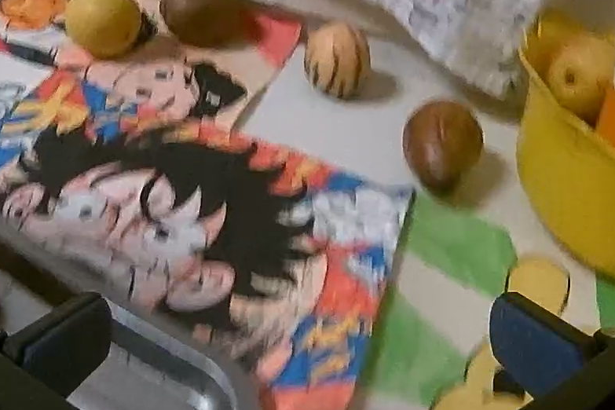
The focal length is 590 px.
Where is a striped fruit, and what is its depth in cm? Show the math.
Location: (335, 60)
Edge pixels: (336, 20), (336, 99)
Size in pixels = 99 - 20 = 79 px
True size: about 5.9 cm
Depth = focal length * true size / size in pixels = 590 * 5.9 / 79 = 44.1 cm
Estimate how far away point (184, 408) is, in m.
0.222
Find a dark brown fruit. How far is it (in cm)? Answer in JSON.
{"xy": [204, 12], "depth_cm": 45.4}
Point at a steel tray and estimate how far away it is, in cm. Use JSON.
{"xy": [169, 393], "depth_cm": 22.7}
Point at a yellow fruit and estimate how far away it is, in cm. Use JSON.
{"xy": [104, 20], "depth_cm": 41.0}
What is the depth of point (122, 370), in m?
0.232
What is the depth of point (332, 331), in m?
0.262
